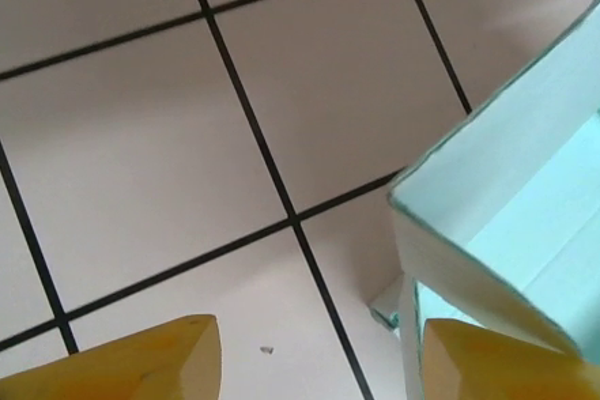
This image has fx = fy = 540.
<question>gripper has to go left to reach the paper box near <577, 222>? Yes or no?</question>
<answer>no</answer>
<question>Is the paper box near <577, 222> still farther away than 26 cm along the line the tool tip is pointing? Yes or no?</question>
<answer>no</answer>
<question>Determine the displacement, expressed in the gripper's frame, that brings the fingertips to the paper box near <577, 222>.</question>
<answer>right: 12.6 cm / down: 7.6 cm / forward: 14.8 cm</answer>
